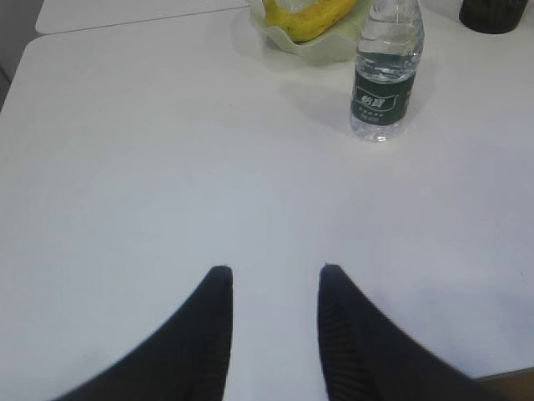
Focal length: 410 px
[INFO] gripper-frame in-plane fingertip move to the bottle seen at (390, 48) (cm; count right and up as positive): [10, 6]
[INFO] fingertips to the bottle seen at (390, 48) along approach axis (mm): 289
